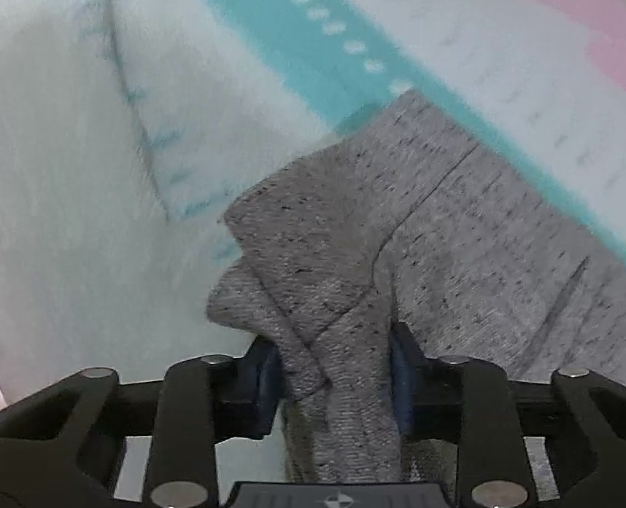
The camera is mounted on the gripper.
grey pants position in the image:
[461, 250]
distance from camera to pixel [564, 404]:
8.4 centimetres
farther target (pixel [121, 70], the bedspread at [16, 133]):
Pixel [121, 70]
